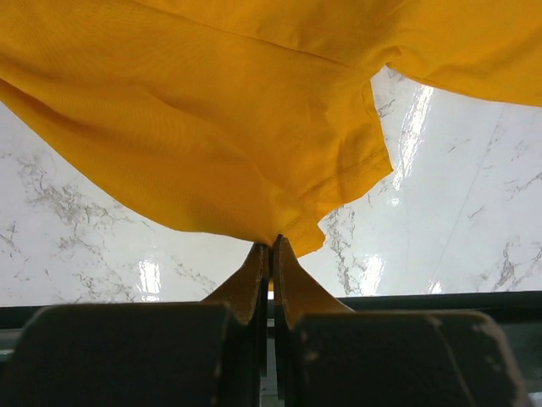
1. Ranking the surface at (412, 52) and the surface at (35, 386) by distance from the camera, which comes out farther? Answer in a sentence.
Checking the surface at (412, 52) against the surface at (35, 386), the farther from the camera turns out to be the surface at (412, 52).
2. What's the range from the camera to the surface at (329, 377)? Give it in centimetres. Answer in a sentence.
Seen from the camera, the surface at (329, 377) lies at a depth of 3.0 cm.
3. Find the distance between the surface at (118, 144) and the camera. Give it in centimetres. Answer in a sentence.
The distance from the camera to the surface at (118, 144) is 16.3 cm.
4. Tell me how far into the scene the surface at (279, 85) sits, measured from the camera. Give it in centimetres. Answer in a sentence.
The distance between the camera and the surface at (279, 85) comes out to 17.1 cm.
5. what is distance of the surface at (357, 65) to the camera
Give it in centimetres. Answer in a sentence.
The camera sees the surface at (357, 65) at a depth of 16.3 cm.
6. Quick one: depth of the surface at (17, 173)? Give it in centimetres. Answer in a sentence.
Looking through the camera, the surface at (17, 173) is about 17.5 cm away.
